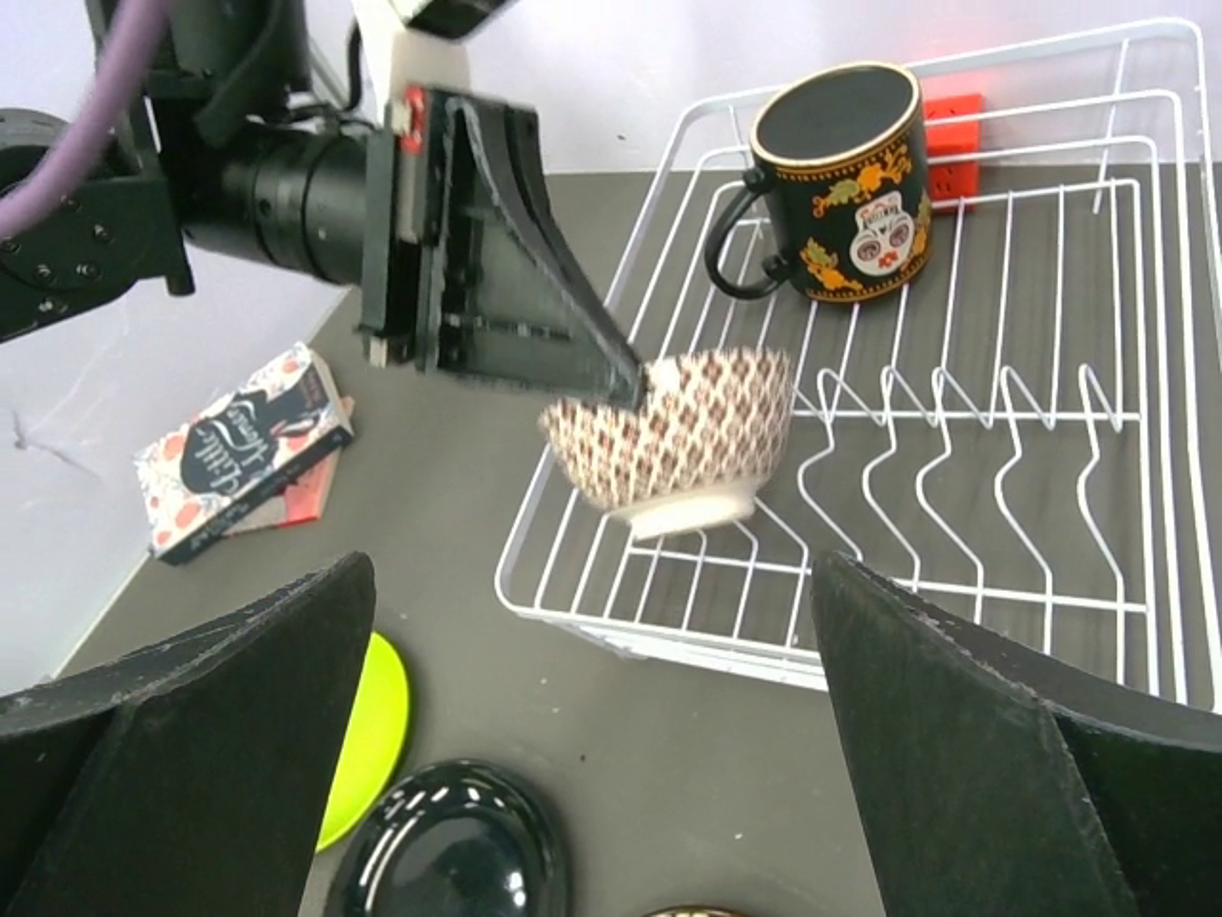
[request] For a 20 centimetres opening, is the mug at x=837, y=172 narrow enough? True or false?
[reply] true
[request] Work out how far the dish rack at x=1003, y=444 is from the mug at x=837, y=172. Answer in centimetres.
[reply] 18.3 centimetres
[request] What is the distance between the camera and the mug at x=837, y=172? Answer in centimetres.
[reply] 42.8 centimetres
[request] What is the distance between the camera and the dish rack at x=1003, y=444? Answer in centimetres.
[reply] 43.0 centimetres
